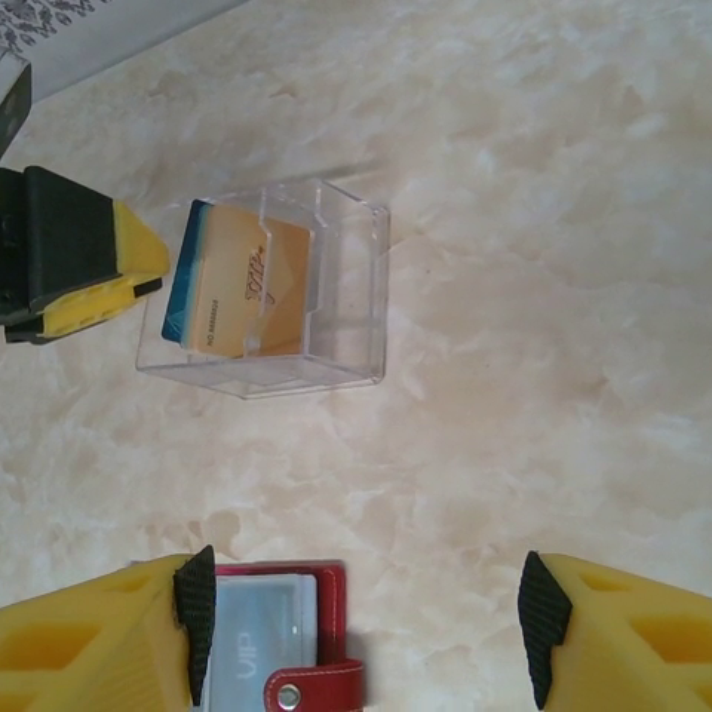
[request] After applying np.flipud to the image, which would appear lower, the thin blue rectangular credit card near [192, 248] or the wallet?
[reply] the thin blue rectangular credit card
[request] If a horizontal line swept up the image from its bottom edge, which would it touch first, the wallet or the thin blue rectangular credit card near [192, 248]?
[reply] the wallet
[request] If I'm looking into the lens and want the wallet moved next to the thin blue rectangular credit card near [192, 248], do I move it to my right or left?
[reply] right
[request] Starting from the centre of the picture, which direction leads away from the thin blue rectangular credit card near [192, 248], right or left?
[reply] right
